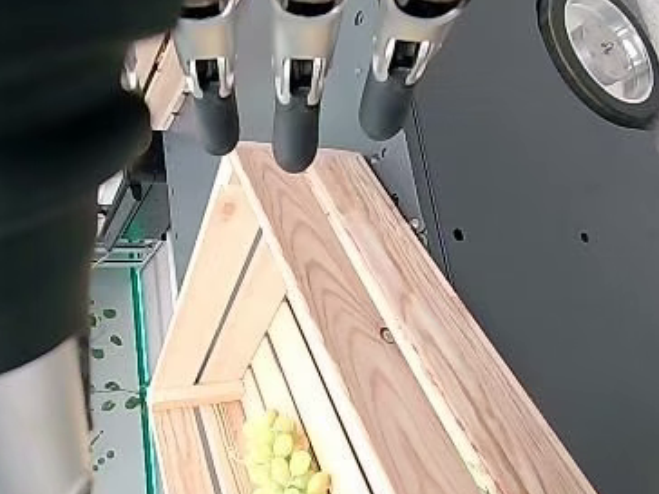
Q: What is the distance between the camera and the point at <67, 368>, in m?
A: around 0.064 m
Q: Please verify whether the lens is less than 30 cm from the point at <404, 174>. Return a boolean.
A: false
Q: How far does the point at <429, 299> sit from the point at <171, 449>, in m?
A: around 0.348 m
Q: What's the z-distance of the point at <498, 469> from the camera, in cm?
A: around 36.2 cm
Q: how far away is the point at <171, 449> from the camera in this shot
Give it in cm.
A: around 60.7 cm
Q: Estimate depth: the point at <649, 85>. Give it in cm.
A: around 78.6 cm
